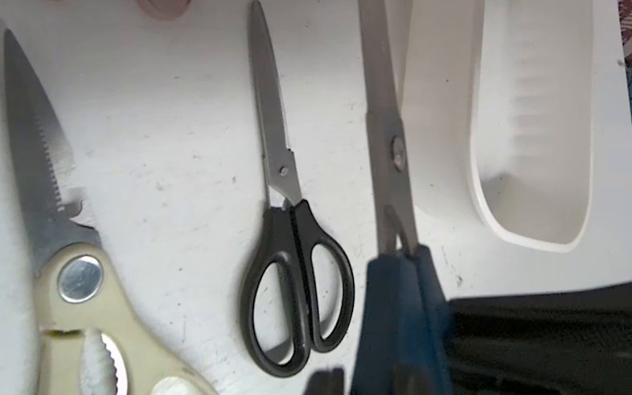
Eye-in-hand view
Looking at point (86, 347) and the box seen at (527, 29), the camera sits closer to point (86, 347).
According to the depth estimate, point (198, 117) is 25.0 cm from the camera.
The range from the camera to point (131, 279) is 23.7 cm.
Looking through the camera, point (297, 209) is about 28.0 cm away.
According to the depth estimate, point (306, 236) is 28.3 cm from the camera.
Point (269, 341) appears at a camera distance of 28.4 cm.
